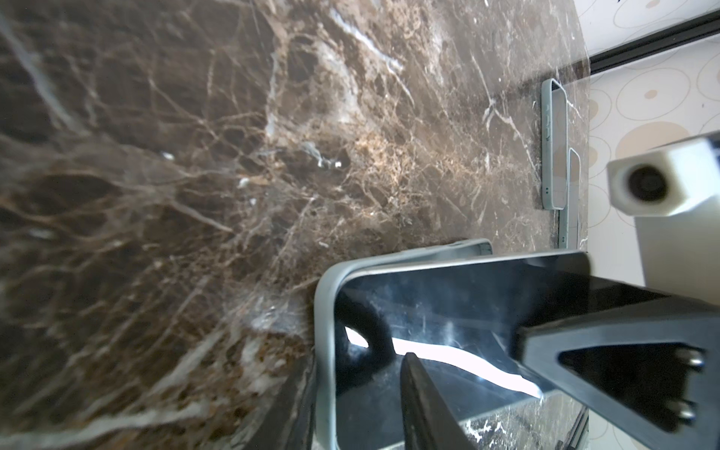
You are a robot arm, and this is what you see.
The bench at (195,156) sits 74 millimetres from the camera.
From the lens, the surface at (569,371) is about 122 millimetres away.
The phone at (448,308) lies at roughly 115 millimetres from the camera.
